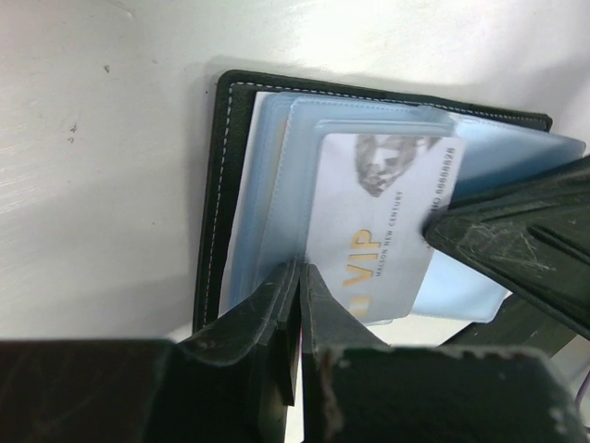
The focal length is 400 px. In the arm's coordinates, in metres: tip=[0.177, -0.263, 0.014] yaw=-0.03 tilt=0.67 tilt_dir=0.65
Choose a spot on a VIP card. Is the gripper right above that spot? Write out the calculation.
VIP card: at (377, 231)
Spot straight below the gripper: (287, 258)
Offset right in the image ≈ 0.031 m
Offset up in the image ≈ 0.010 m
Image right, in the arm's axes = (cos(yaw), sin(yaw)) = (cos(-0.03), sin(-0.03)) = (1.000, -0.030)
Image up, in the arm's axes = (-sin(yaw), cos(yaw)) = (0.030, 1.000)
Move = offset right × image right + offset up × image up = 0.031 × (1.000, -0.030) + 0.010 × (0.030, 1.000) = (0.031, 0.009) m
New position = tip + move = (0.177, -0.263) + (0.031, 0.009) = (0.208, -0.254) m
Distance to move = √(0.031² + 0.009²) = 0.032 m
Lined up (within 0.02 m)? 0.032 ≥ 0.02, so no
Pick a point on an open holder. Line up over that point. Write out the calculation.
Open holder: at (222, 183)
Spot straight below the gripper: (287, 258)
Offset right in the image ≈ -0.024 m
Offset up in the image ≈ 0.037 m
Image right, in the arm's axes = (cos(yaw), sin(yaw)) = (cos(-0.03), sin(-0.03)) = (1.000, -0.030)
Image up, in the arm's axes = (-sin(yaw), cos(yaw)) = (0.030, 1.000)
Move = offset right × image right + offset up × image up = -0.024 × (1.000, -0.030) + 0.037 × (0.030, 1.000) = (-0.023, 0.038) m
New position = tip + move = (0.177, -0.263) + (-0.023, 0.038) = (0.154, -0.225) m
Distance to move = √((-0.023)² + 0.038²) = 0.044 m
Lined up already (within 0.02 m)? 0.044 ≥ 0.02, so no
